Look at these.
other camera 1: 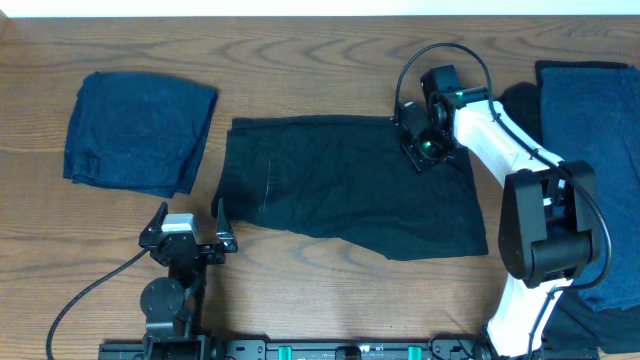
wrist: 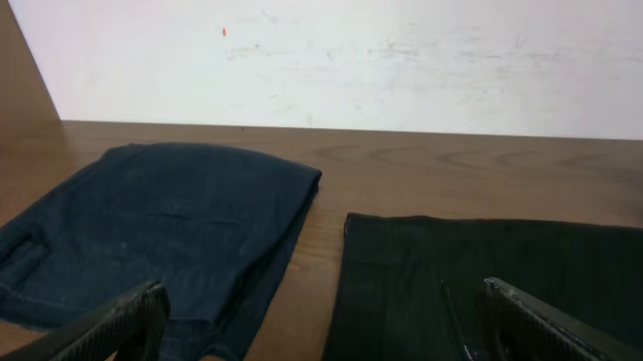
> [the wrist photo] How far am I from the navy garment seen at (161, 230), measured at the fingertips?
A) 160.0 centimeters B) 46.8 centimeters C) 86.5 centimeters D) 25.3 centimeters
D
